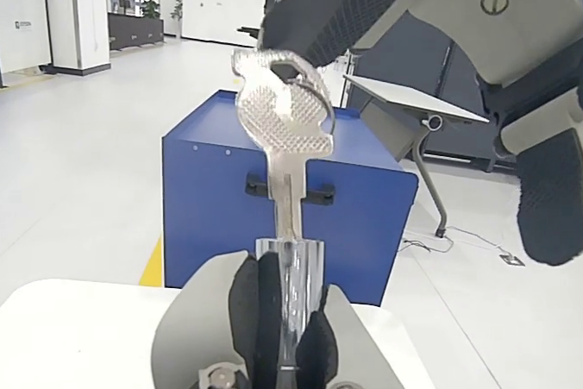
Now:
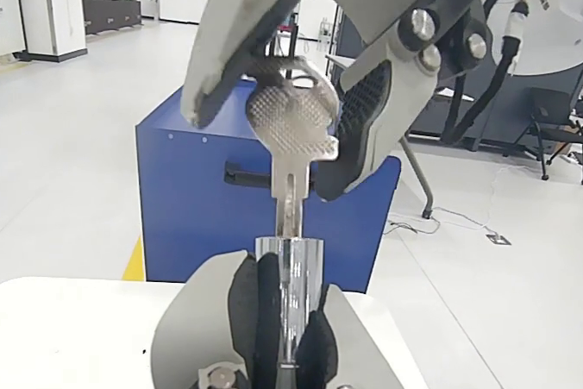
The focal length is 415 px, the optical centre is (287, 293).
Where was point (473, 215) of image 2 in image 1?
[487, 235]
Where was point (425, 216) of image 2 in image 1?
[439, 234]
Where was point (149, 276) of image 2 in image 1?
[168, 282]
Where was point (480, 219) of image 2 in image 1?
[494, 240]
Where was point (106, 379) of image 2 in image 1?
[125, 380]
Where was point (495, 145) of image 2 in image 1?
[510, 166]
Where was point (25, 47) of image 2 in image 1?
[51, 60]
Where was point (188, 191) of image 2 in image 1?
[210, 201]
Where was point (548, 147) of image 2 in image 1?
hidden
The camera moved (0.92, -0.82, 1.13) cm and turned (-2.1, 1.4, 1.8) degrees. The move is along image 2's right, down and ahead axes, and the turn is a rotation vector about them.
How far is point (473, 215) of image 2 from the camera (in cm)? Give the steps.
In image 1: (487, 235)
Lens distortion: small
Without the rotation = (487, 235) rotated by (2.1, -1.4, -1.8) degrees = (474, 214)
Shift in x = 474 - 473 = 1 px, too small to triangulate
Estimated depth: about 286.4 cm
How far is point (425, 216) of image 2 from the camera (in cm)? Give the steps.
In image 1: (439, 234)
Lens distortion: small
Without the rotation = (439, 234) rotated by (2.1, -1.4, -1.8) degrees = (426, 214)
Shift in y = 214 - 216 = -2 px, too small to triangulate
Estimated depth: about 268.6 cm
